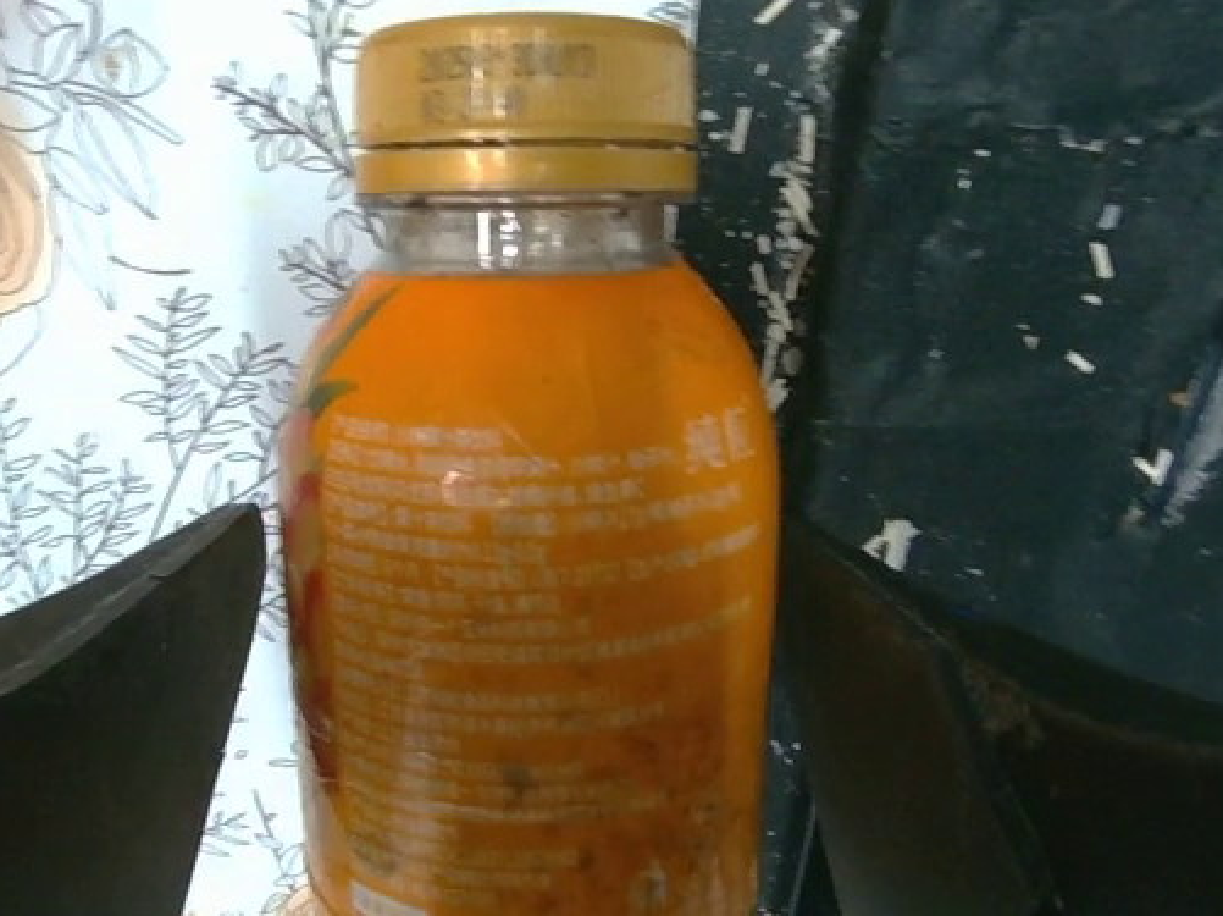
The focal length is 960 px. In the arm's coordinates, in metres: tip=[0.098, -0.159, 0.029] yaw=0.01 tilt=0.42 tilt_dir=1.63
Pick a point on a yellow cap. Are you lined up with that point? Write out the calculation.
Yellow cap: at (484, 101)
Spot straight below the gripper: (514, 532)
Gap right in the picture ≈ -0.002 m
Gap up in the picture ≈ 0.068 m
Picture right, in the arm's axes = (cos(yaw), sin(yaw)) = (cos(0.01), sin(0.01)) = (1.000, 0.010)
Picture up, in the arm's axes = (-sin(yaw), cos(yaw)) = (-0.010, 1.000)
Move = gap right · picture right + gap up · picture up = -0.002 · (1.000, 0.010) + 0.068 · (-0.010, 1.000) = (-0.003, 0.068) m
Target = tip + move = (0.098, -0.159) + (-0.003, 0.068) = (0.095, -0.091) m
Length of the move = √((-0.003)² + 0.068²) = 0.068 m
Lined up (within 0.02 m)? 0.068 ≥ 0.02, so no
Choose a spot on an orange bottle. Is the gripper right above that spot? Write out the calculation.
Orange bottle: at (528, 462)
Spot straight below the gripper: (514, 532)
Gap right in the picture ≈ 0.003 m
Gap up in the picture ≈ 0.036 m
Picture right, in the arm's axes = (cos(yaw), sin(yaw)) = (cos(0.01), sin(0.01)) = (1.000, 0.010)
Picture up, in the arm's axes = (-sin(yaw), cos(yaw)) = (-0.010, 1.000)
Move = gap right · picture right + gap up · picture up = 0.003 · (1.000, 0.010) + 0.036 · (-0.010, 1.000) = (0.003, 0.036) m
Target = tip + move = (0.098, -0.159) + (0.003, 0.036) = (0.101, -0.123) m
Length of the move = √(0.003² + 0.036²) = 0.036 m
Lined up (within 0.02 m)? 0.036 ≥ 0.02, so no
